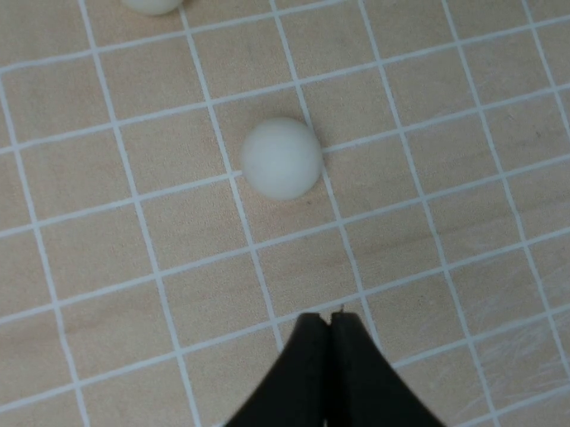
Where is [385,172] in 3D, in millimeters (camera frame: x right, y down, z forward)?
(54, -22, 287)

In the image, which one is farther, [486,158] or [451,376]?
[486,158]

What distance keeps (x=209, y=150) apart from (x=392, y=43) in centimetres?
11.8

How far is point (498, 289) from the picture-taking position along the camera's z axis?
0.282 meters

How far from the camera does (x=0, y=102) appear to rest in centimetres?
27.3

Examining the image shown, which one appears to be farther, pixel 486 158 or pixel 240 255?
pixel 486 158

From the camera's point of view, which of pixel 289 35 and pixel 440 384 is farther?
pixel 289 35

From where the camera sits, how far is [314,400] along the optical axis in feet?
0.263

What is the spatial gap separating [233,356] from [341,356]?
0.592 feet

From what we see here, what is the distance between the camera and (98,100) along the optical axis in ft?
0.912

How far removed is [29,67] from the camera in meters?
0.277

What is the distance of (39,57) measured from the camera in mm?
279

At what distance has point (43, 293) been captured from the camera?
0.856 feet

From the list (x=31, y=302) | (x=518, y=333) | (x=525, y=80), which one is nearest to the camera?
(x=31, y=302)

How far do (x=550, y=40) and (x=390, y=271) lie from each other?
6.62 inches

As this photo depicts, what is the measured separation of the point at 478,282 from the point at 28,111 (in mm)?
245

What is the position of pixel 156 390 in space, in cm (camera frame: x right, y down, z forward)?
(-6.1, 8.4, 25.9)

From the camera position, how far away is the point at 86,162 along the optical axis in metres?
0.272

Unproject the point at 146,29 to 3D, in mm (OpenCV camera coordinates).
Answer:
(-72, -96, 286)

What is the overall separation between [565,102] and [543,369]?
5.97 inches

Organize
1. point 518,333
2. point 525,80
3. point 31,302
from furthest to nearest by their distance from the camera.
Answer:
point 525,80
point 518,333
point 31,302

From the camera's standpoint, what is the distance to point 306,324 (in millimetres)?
107

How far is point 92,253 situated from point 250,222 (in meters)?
0.077
